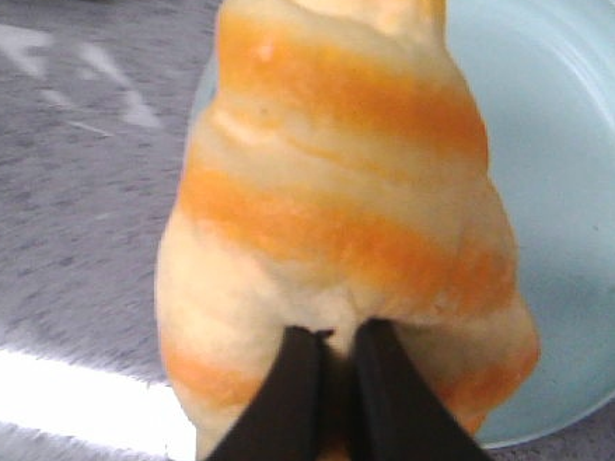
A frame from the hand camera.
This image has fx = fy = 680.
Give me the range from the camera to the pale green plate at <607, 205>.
28.7 cm
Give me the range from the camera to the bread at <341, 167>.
10.9 cm
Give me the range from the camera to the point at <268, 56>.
11.0 cm
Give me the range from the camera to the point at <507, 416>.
26.7 cm
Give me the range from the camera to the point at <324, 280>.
11.0 cm
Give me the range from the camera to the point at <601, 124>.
28.8 cm
